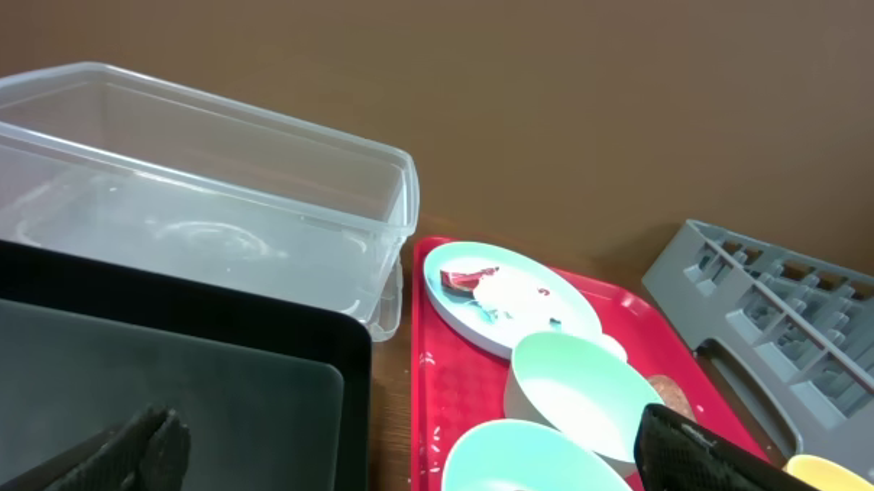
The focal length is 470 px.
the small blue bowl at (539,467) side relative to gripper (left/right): right
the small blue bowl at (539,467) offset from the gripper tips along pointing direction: 12.7 cm
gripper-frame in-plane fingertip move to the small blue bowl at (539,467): right by 7.7 cm and down by 16.2 cm
